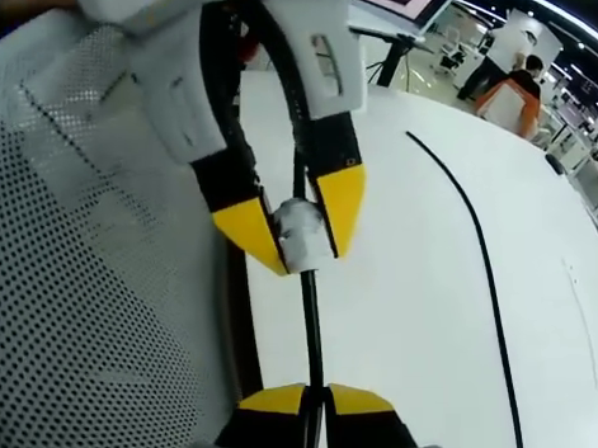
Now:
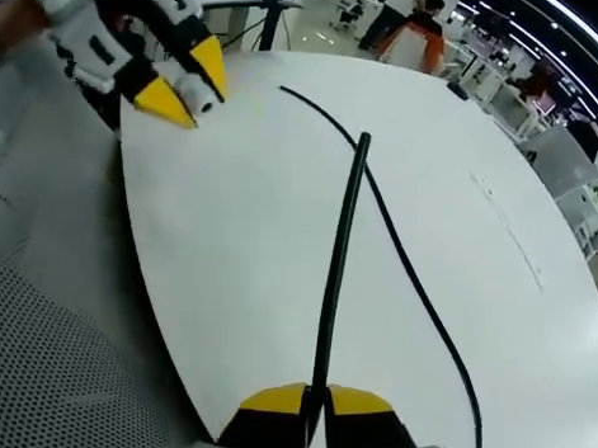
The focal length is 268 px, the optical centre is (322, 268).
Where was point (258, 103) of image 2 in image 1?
[386, 143]
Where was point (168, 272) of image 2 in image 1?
[279, 301]
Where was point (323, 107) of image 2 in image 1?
[444, 162]
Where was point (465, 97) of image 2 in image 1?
[560, 171]
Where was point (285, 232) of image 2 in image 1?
[404, 290]
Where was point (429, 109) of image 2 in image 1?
[531, 182]
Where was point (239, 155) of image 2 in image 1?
[367, 195]
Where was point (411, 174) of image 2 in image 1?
[515, 251]
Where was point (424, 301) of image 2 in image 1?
[506, 383]
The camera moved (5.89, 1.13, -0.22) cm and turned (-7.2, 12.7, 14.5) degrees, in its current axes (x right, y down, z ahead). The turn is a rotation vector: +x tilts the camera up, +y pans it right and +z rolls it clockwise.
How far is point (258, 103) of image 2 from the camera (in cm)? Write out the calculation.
Same point in image 1: (386, 143)
Lens distortion: too large to triangulate
Depth by eye ≈ 34.4 cm
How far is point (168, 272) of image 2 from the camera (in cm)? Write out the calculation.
Same point in image 1: (279, 301)
Lens distortion: too large to triangulate
Depth by eye ≈ 20.9 cm
